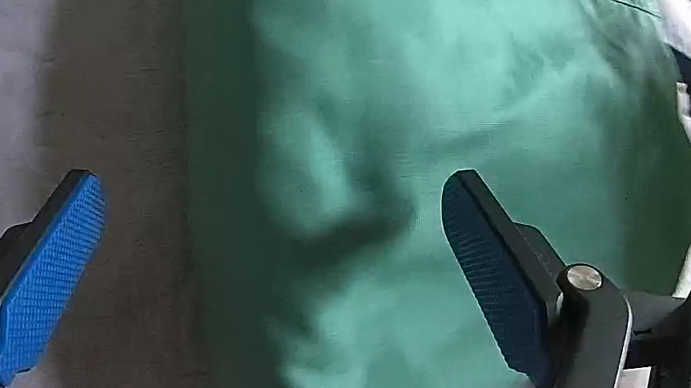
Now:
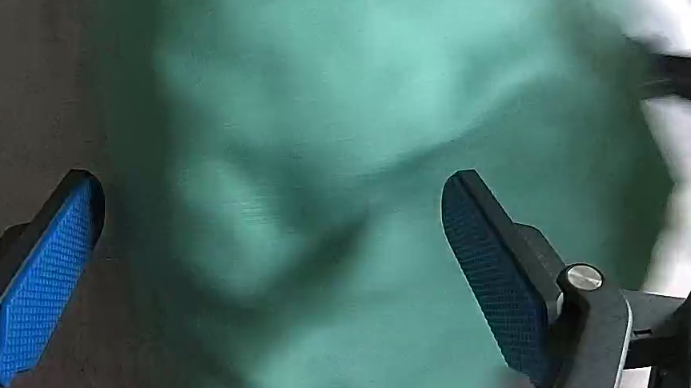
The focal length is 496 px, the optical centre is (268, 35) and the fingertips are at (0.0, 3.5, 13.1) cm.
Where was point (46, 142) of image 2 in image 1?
[123, 102]
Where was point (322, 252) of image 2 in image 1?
[389, 210]
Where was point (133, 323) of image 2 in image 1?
[188, 281]
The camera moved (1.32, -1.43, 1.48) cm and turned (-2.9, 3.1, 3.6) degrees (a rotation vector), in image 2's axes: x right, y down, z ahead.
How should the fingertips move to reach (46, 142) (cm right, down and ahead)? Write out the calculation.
Match in image 1: (123, 102)
Lens distortion: too large to triangulate
Depth by eye ≈ 13.0 cm
Right of the camera ≈ -6.4 cm
Down from the camera ≈ 3.1 cm
From the fingertips = (right, down, depth) − fingertips = (-6.4, 3.1, 13.0) − (0.0, 3.5, 13.1) = (-6.4, -0.4, -0.1) cm
Is that point where the fingertips would close? no
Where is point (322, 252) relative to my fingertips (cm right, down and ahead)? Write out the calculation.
Match in image 1: (389, 210)
Lens distortion: large, but it mostly cancels out here
Corrected for the turn = (389, 210) rotated by (2.9, -3.1, -3.6) degrees = (369, 174)
Parallax in y = 174 − 252 = -78 px
Pixels from centre = 174 − 35 = 139 px
Depth = (focal length × move down − pixels from centre × move ahead) / parallax = (496 × (-1.43) − 139 × 1.48) / (-78) = (-709.28 − 205.72) / (-78) = -915 / (-78) = 11.7 cm
Right of the camera ≈ 1.4 cm
Down from the camera ≈ 5.5 cm
From the fingertips = (right, down, depth) − fingertips = (1.4, 5.5, 11.7) − (0.0, 3.5, 13.1) = (1.4, 2.0, -1.4) cm
Is that point where the fingertips would close? maybe
